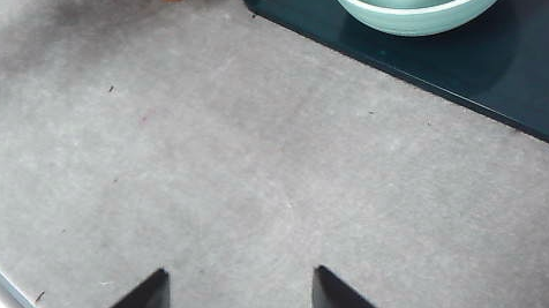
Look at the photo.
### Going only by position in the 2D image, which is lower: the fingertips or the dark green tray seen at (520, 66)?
The fingertips.

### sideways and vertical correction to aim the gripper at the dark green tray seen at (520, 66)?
Right by 16.1 centimetres and up by 1.4 centimetres.

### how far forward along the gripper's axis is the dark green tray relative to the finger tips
~19.5 centimetres.

